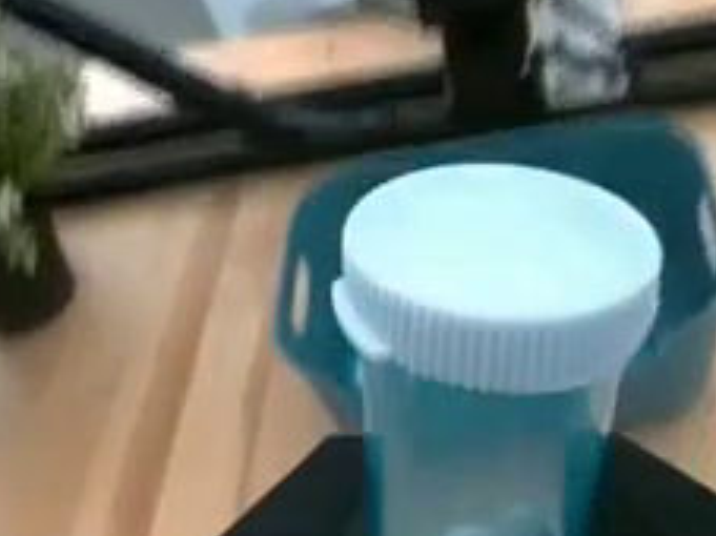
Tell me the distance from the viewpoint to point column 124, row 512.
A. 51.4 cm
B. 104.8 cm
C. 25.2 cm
A. 51.4 cm
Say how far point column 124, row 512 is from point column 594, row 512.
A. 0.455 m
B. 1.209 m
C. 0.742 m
A. 0.455 m
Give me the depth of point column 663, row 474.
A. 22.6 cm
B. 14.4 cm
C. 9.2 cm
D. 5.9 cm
C. 9.2 cm
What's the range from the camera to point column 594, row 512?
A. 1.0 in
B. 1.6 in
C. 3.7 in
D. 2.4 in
C. 3.7 in
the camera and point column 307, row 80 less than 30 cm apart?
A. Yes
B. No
B. No
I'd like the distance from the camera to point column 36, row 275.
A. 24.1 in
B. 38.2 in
A. 24.1 in
